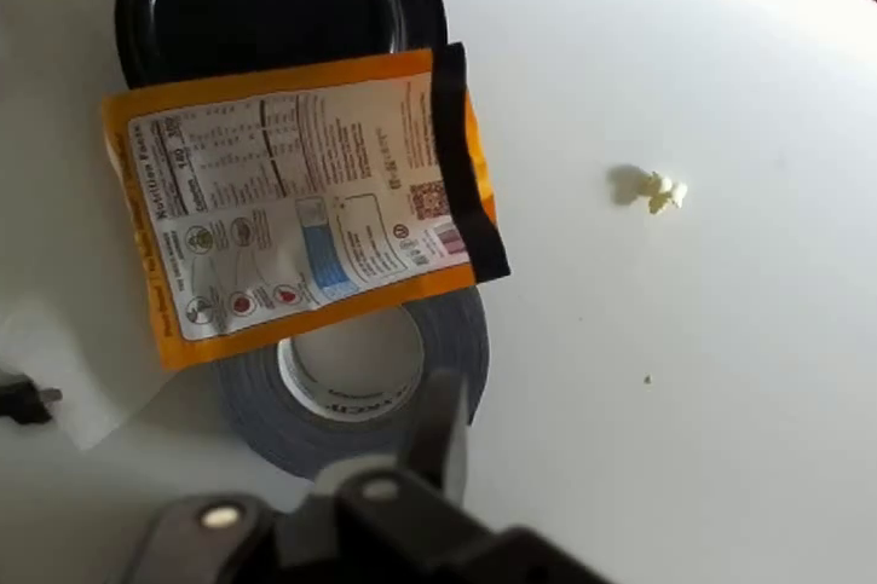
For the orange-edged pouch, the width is 13.0 centimeters.
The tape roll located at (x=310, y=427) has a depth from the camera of 50.4 centimeters.
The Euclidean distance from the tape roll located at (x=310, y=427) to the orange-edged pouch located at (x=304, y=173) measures 15.1 centimeters.
